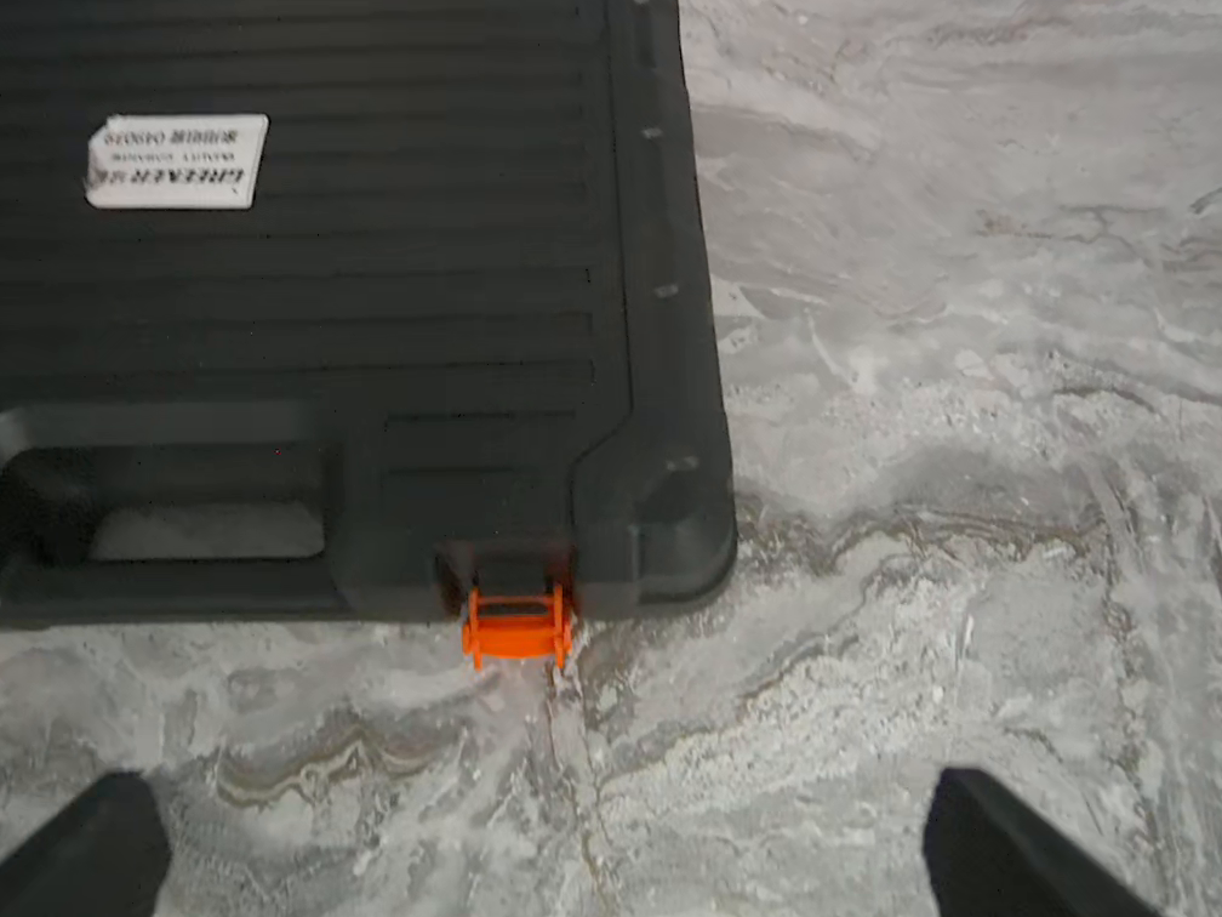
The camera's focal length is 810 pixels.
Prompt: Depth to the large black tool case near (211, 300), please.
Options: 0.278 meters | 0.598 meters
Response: 0.278 meters

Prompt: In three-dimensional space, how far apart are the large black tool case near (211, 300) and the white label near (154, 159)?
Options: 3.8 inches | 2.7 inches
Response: 2.7 inches

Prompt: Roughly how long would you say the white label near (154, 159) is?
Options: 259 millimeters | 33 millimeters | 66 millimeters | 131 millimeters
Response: 66 millimeters

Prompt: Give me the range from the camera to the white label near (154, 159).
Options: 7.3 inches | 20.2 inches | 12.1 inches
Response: 12.1 inches

